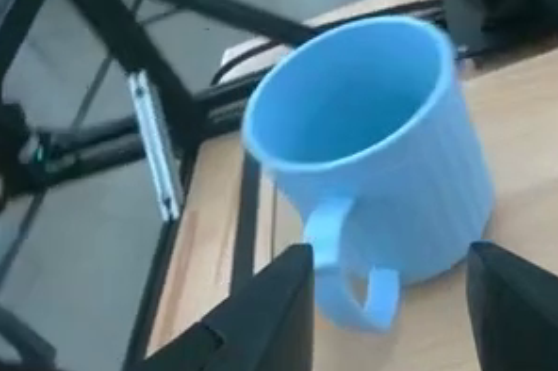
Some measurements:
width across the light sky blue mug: 2.9 in.
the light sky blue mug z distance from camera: 11.1 in.
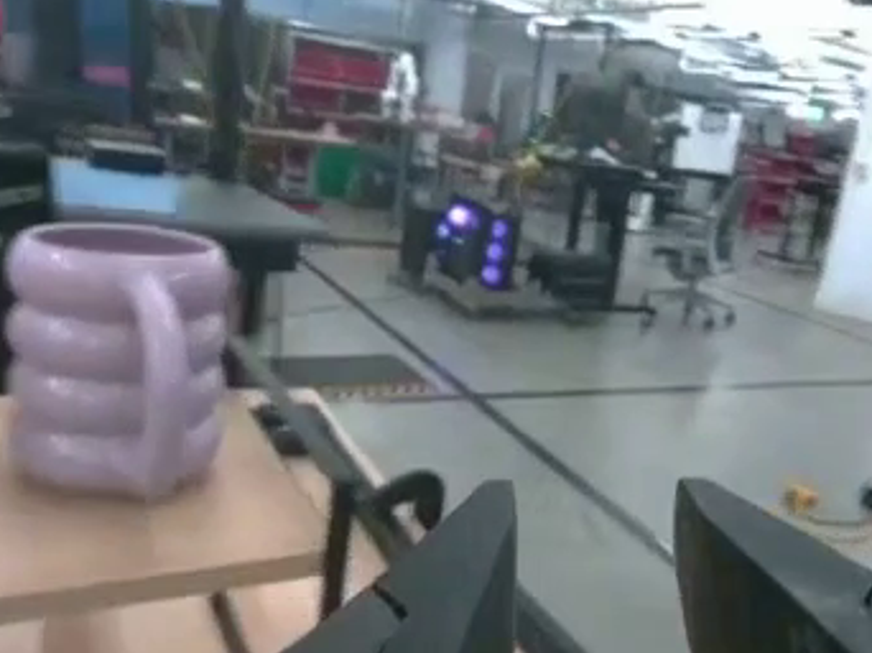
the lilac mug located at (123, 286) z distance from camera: 12.7 in.
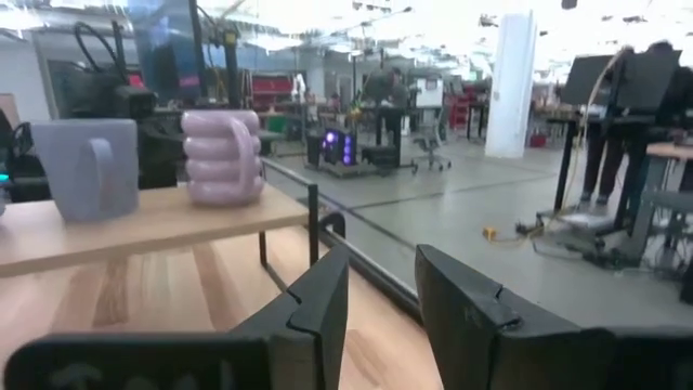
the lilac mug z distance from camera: 15.1 in.
